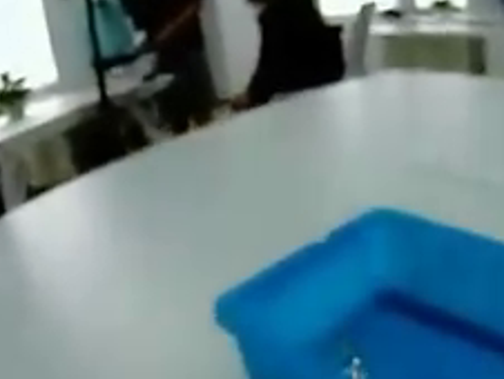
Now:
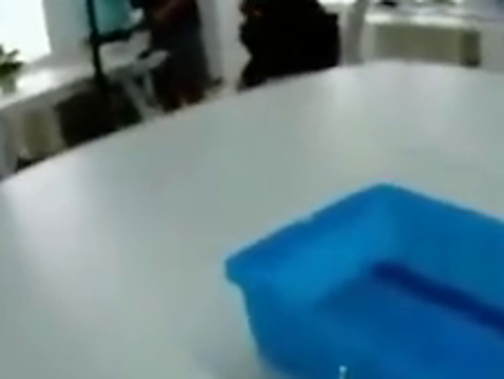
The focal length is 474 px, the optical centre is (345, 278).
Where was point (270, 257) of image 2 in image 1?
[263, 295]
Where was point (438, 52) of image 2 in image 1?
[444, 60]
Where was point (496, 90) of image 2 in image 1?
[503, 96]
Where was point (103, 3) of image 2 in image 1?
[105, 27]
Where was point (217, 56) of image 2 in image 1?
[223, 76]
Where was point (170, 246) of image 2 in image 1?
[169, 280]
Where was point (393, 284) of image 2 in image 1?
[397, 314]
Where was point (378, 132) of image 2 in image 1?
[382, 148]
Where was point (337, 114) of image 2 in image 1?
[342, 130]
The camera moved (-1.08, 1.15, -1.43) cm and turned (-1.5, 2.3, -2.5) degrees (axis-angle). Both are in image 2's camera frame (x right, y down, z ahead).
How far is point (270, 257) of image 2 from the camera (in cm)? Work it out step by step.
Same point in image 1: (263, 295)
Lens distortion: small
With the camera's turn undone = (263, 295) rotated by (1.5, -2.3, 2.5) degrees = (243, 279)
Parallax in x = 243 - 270 = -27 px
Pixels from centre = 243 - 345 = -102 px
Depth = (focal length × move right - pixels from centre × move ahead) / parallax = (474 × (-1.08) - (-102) × (-1.43)) / (-27) = (-511.92 - 145.86) / (-27) = -657.78 / (-27) = 24.4 cm
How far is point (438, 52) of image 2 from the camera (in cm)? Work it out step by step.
Same point in image 1: (444, 60)
Lens distortion: too large to triangulate
Estimated depth ≈ 305.0 cm
